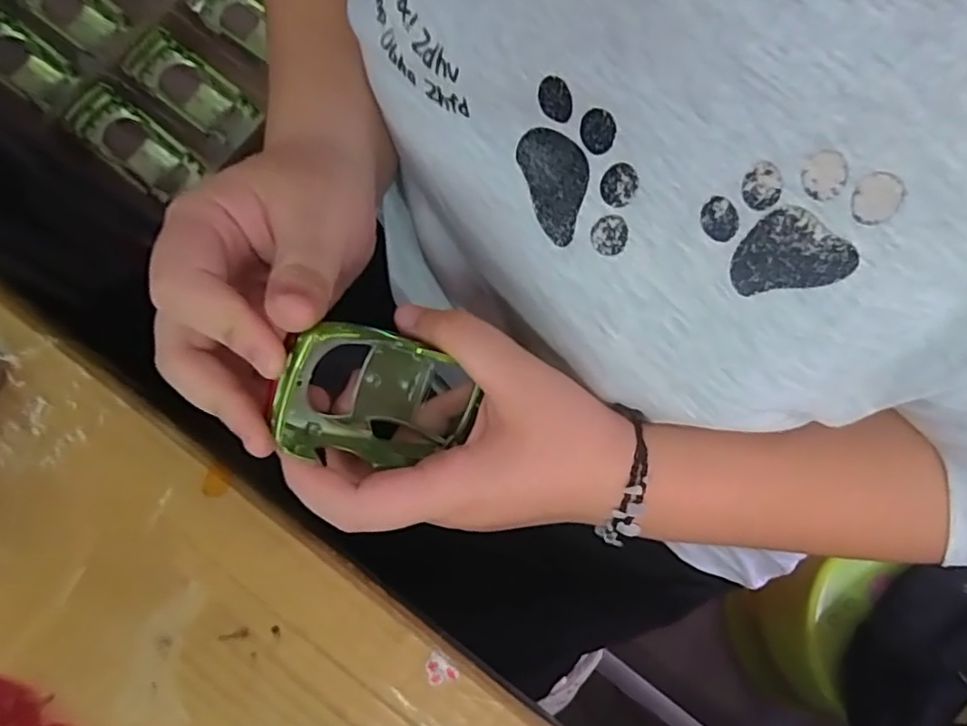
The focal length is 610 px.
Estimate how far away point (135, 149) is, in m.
0.525
